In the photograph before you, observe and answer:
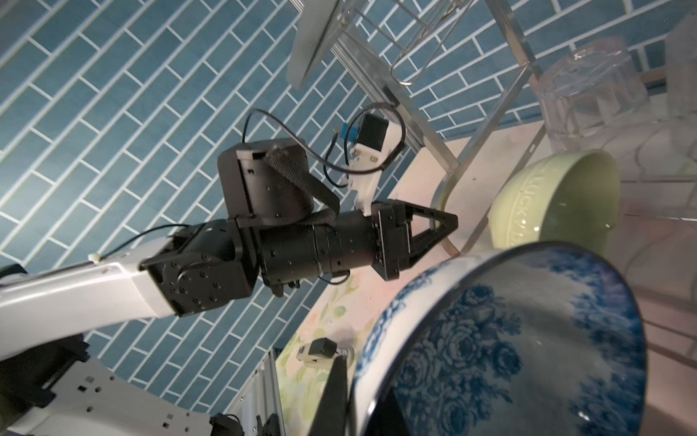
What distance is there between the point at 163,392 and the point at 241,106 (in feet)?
2.264

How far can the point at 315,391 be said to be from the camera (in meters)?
0.465

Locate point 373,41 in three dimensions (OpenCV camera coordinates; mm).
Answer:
(45, -422, 590)

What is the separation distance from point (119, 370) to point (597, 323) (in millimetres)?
845

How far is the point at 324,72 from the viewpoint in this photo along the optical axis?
26.15 inches

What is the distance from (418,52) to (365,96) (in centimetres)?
21.3

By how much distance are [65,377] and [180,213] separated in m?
0.371

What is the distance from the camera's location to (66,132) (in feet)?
1.582

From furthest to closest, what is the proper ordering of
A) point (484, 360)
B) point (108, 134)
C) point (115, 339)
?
point (115, 339) > point (108, 134) > point (484, 360)

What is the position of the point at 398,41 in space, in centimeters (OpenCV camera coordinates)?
(9.9, -38.9, 54.6)

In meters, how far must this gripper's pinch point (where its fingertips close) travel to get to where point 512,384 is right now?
0.085

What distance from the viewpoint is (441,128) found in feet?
2.244

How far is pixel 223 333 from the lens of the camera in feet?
2.134

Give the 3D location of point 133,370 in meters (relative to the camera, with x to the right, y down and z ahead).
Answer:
(-0.527, 0.314, 0.579)

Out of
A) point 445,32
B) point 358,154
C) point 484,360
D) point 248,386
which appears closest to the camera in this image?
point 484,360

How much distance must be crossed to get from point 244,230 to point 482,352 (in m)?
0.176

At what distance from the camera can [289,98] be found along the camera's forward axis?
0.637 metres

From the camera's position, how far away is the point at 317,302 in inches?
26.30

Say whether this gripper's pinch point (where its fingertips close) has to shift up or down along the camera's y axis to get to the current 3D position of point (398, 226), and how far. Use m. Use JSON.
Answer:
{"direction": "up", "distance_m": 0.051}

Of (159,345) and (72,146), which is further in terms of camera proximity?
(159,345)

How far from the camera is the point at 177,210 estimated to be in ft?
1.875

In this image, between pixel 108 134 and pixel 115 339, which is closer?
pixel 108 134

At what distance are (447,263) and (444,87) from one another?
1.987 feet

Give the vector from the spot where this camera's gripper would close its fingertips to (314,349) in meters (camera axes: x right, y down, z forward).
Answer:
(-0.071, 0.156, 0.353)

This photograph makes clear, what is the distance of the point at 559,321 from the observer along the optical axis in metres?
0.108

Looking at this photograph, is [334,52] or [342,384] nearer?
[342,384]

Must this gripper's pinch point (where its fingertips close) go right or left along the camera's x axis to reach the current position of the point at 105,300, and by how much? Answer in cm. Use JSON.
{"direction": "left", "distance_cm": 18.8}
